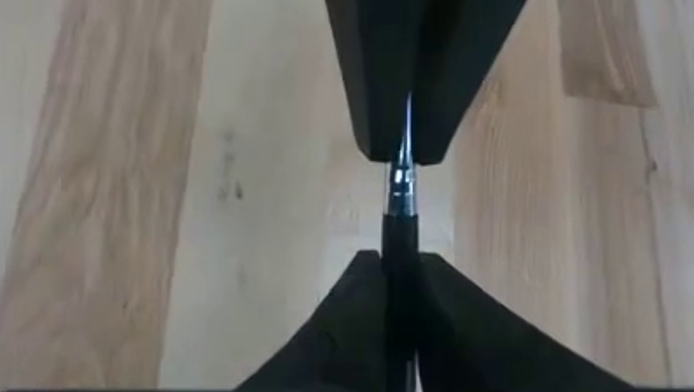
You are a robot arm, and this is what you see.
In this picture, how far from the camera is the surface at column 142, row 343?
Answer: Approximately 15.9 cm.
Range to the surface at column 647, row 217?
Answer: 20.1 cm from the camera.
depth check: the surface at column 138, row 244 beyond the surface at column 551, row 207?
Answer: no
